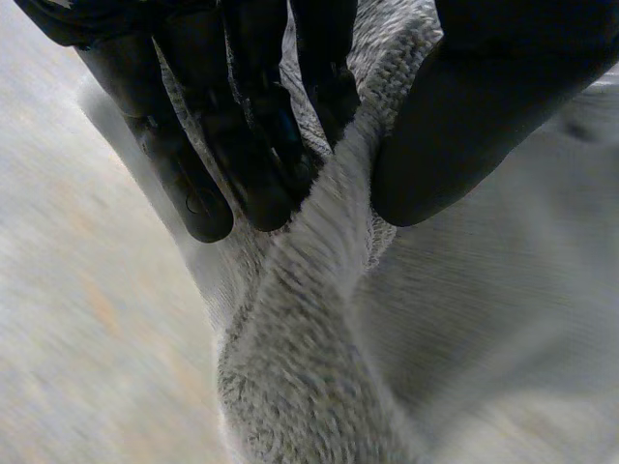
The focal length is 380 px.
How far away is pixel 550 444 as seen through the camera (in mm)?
501

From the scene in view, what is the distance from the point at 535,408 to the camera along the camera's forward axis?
1.688ft

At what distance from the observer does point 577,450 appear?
0.500 meters

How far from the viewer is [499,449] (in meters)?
0.497
